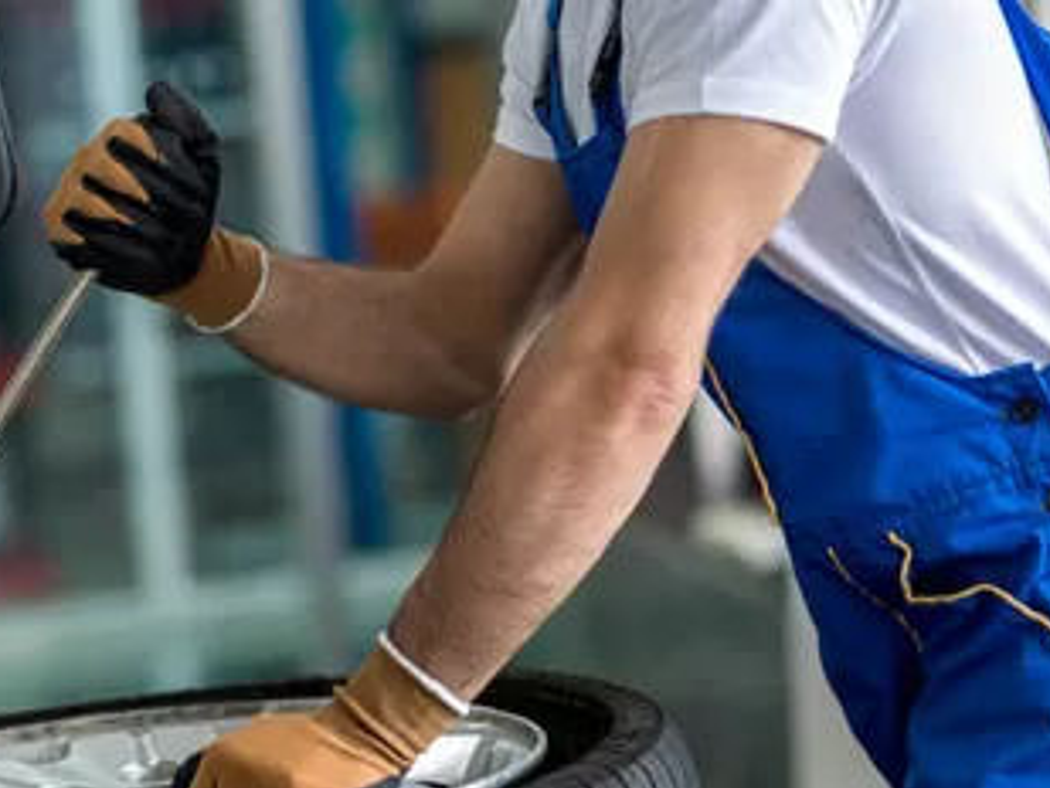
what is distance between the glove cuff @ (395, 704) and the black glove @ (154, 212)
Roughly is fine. 2 ft.
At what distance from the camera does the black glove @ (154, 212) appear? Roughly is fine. 9 ft.
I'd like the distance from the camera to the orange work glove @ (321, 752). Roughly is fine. 7 ft.
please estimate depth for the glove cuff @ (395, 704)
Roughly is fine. 8 ft.
